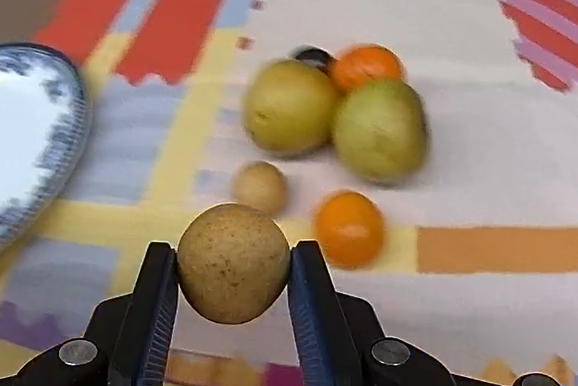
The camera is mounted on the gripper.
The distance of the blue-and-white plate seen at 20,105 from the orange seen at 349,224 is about 24.1 cm.
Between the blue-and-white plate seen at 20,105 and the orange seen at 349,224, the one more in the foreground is the orange.
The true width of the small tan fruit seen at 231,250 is 2.7 cm.
